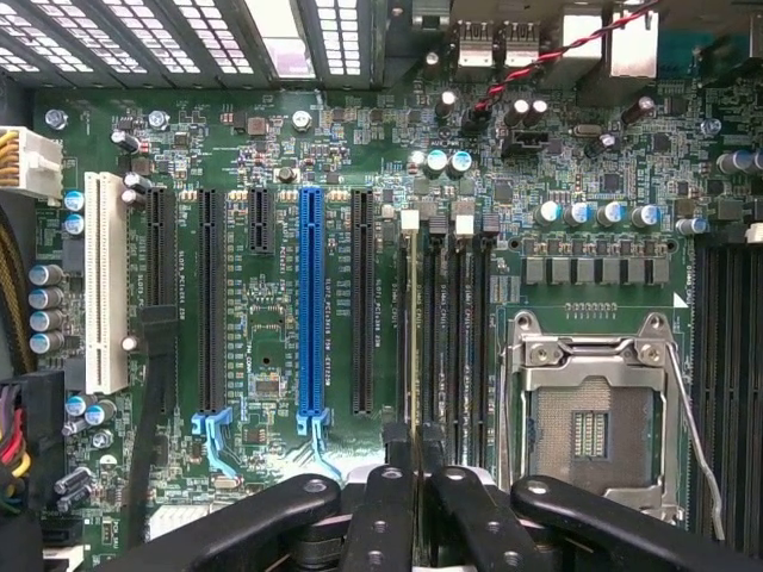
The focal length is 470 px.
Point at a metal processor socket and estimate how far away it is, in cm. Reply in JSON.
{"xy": [590, 417], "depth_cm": 19.4}
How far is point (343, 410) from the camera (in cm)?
19.6
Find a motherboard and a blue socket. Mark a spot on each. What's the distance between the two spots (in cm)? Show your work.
Motherboard: at (274, 358), depth ≈ 19.5 cm
Blue socket: at (312, 298), depth ≈ 18.9 cm
Offset across the image ≈ 3.0 cm
Depth offset = 19.5 − 18.9 = 0.6 cm
Straight-line distance = √(offset across the image² + depth offset²) = √(3.0² + 0.6²) = 3.1 cm
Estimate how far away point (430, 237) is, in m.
0.180
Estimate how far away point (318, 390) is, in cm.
18.7
